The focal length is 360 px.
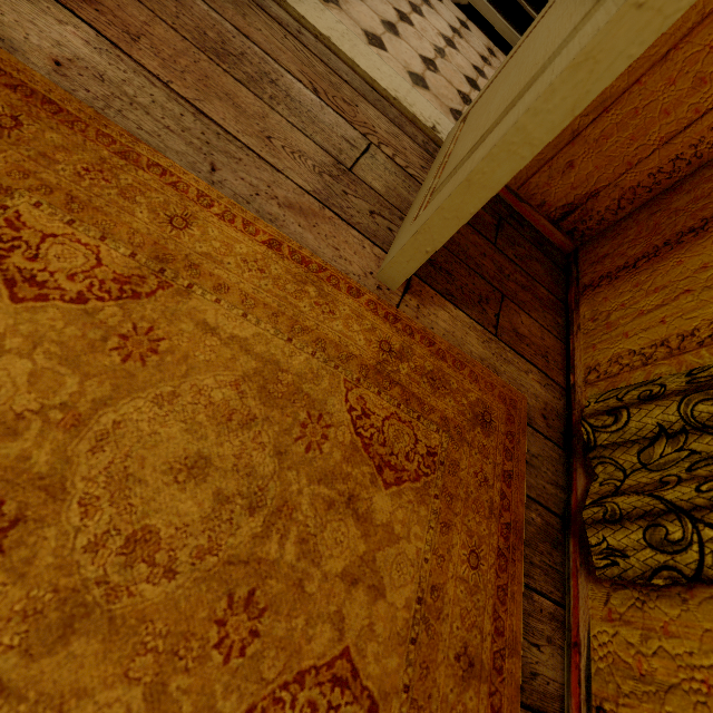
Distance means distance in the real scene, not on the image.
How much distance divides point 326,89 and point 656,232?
4.65ft

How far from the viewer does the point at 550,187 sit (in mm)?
1657

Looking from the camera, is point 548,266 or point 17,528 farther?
point 548,266

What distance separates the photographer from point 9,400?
556mm

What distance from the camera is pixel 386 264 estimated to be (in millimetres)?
1012

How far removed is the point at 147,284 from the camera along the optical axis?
73 centimetres

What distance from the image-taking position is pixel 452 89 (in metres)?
2.02

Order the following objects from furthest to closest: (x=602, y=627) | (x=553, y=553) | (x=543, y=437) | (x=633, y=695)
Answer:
(x=543, y=437)
(x=553, y=553)
(x=602, y=627)
(x=633, y=695)

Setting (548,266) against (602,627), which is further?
(548,266)

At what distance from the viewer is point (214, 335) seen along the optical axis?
0.76 metres

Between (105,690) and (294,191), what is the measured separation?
1.13m

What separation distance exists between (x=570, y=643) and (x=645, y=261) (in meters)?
1.33

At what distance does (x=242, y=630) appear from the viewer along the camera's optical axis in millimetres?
582

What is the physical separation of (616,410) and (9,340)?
136cm

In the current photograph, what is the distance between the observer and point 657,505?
774mm

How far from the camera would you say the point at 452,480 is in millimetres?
907

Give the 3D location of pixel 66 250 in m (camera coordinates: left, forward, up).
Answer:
(0.56, 0.68, 0.20)

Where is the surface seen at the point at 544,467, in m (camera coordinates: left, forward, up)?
(-0.59, 1.12, -0.35)

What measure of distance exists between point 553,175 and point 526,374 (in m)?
1.00

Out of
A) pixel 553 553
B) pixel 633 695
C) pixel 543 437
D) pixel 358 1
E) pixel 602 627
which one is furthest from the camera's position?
pixel 358 1

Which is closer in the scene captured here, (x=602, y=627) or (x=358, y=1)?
(x=602, y=627)

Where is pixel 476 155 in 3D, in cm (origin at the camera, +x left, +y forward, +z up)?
(-27, 80, 45)

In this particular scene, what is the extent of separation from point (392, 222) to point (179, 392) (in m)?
0.91
